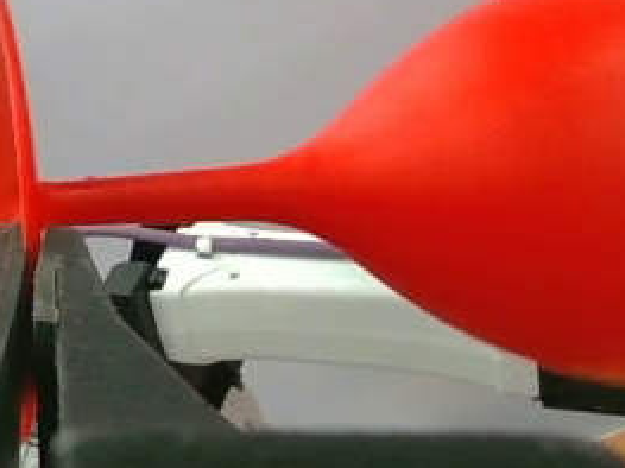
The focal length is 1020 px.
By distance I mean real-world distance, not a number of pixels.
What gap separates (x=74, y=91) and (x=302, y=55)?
0.619ft

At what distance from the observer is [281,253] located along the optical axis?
1.693ft

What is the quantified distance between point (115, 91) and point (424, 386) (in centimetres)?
38.6

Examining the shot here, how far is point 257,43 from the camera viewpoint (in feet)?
2.682

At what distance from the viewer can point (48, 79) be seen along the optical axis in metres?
0.819

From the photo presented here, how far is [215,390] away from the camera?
58.7cm

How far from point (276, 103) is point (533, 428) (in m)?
0.382

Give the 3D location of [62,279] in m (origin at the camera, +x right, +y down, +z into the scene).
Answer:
(-0.028, 0.005, 0.114)

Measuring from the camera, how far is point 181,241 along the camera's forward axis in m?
0.534

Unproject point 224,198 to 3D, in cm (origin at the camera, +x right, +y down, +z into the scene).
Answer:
(-1.4, -0.6, 16.2)

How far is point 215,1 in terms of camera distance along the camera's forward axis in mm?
798

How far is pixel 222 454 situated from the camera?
0.034 meters

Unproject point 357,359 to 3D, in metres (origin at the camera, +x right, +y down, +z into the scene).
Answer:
(0.018, 0.058, 0.504)

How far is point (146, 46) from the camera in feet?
2.661

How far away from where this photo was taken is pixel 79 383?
8.6 cm
